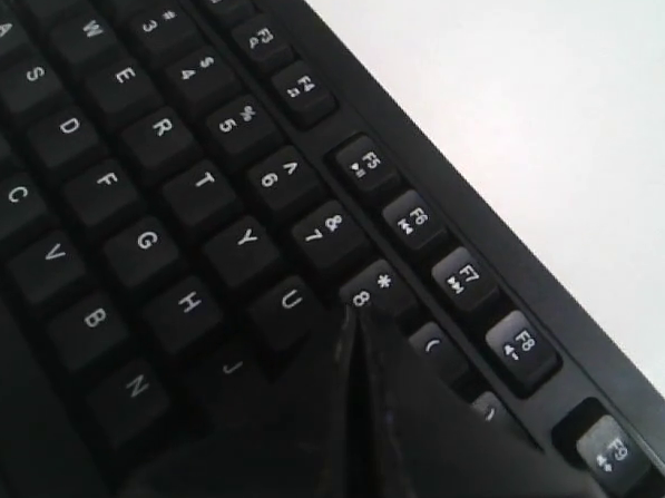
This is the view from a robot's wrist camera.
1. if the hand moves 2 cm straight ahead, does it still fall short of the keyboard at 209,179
Yep
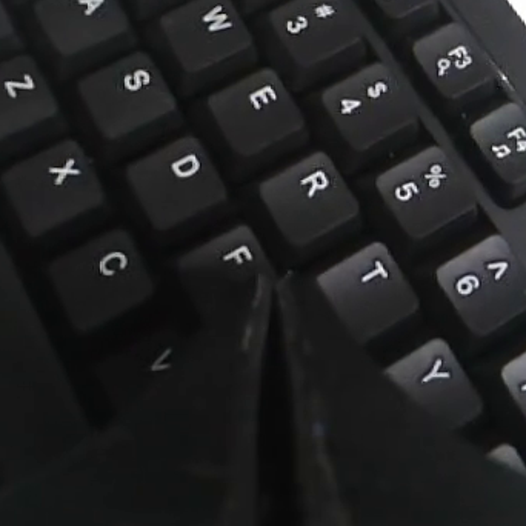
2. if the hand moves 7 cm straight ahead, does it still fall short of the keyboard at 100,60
Nope
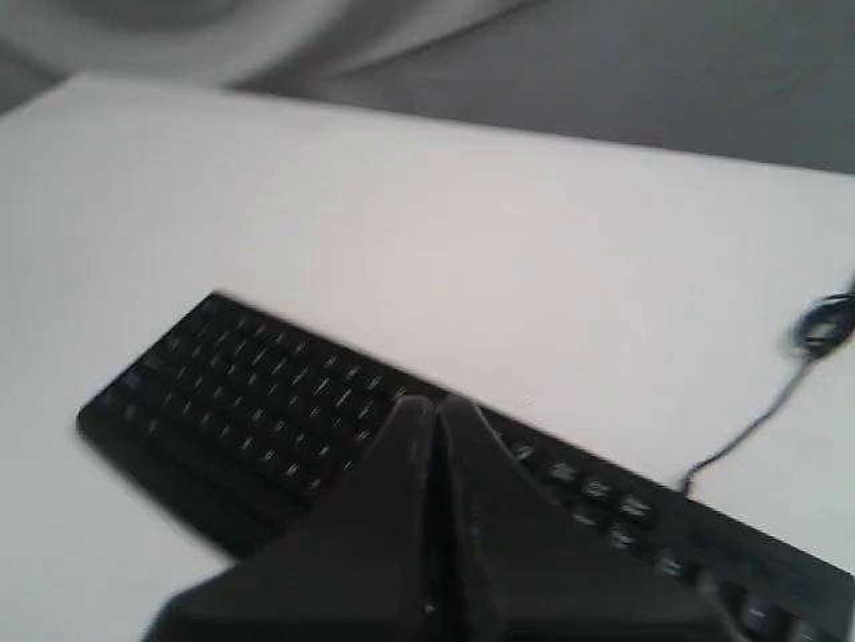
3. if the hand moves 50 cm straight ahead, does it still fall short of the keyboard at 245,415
Nope
